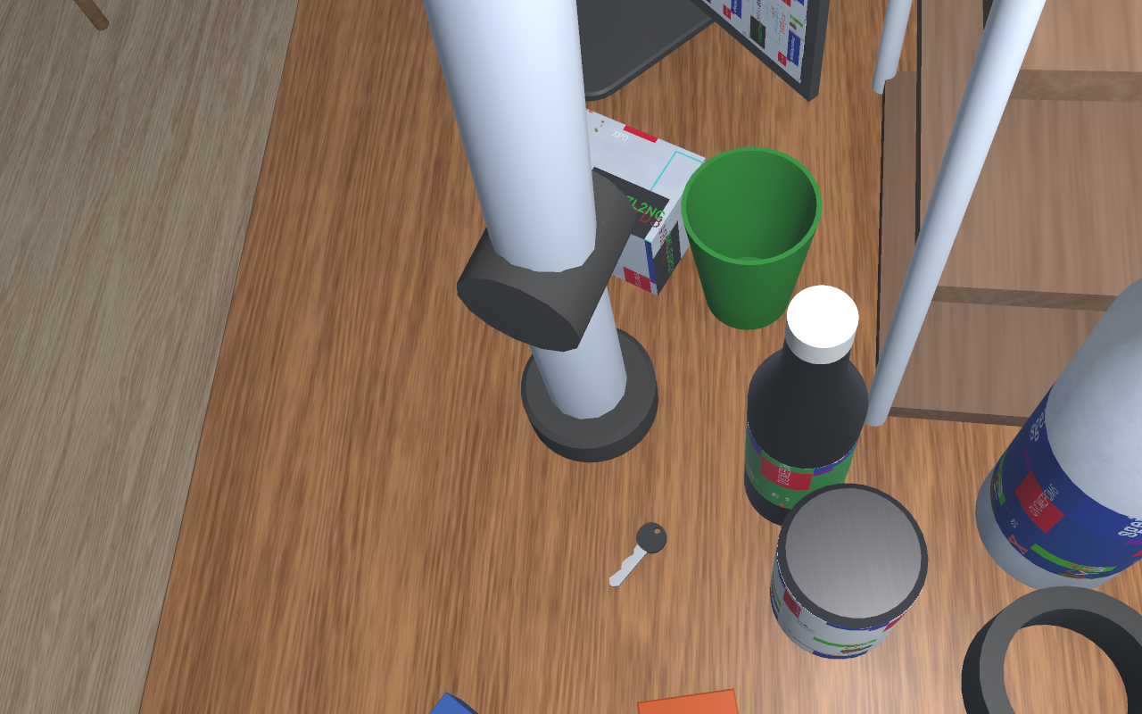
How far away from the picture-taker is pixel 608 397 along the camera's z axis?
635 mm

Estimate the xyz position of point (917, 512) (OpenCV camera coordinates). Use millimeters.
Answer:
(211, 95, 636)

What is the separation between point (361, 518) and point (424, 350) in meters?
0.12

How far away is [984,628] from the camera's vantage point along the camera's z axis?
579 millimetres

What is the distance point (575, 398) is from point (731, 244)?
167 millimetres

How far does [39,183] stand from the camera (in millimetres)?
1906

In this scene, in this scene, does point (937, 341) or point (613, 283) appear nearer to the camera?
point (937, 341)

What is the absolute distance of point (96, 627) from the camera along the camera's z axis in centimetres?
153.8

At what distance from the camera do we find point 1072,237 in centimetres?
50.7

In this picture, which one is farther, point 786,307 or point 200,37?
point 200,37

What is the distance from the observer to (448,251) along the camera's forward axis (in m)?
0.76

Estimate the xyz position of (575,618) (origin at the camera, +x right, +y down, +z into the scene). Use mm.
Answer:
(3, 159, 638)

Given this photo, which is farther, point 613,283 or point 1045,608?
point 613,283

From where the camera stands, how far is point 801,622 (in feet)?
1.81

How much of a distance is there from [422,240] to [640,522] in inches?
10.51

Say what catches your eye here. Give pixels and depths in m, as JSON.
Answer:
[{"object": "cup", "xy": [750, 226], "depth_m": 0.691}, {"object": "can", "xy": [846, 569], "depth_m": 0.520}]

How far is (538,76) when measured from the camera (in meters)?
0.36

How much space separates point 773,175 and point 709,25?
0.732 feet
